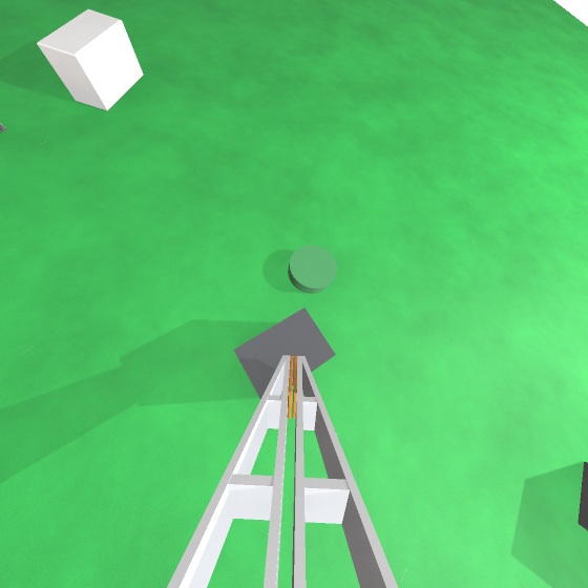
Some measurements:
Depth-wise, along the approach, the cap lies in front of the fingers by 8 centimetres.
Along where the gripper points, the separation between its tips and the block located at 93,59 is 17 centimetres.
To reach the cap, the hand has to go right.
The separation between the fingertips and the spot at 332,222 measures 15 centimetres.
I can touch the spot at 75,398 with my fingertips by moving 13 centimetres to the left, 3 centimetres down and 1 centimetre forward.
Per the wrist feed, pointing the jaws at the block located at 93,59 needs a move up.
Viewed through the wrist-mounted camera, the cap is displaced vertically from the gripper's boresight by 3 centimetres up.
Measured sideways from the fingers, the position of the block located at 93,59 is 18 centimetres to the left.
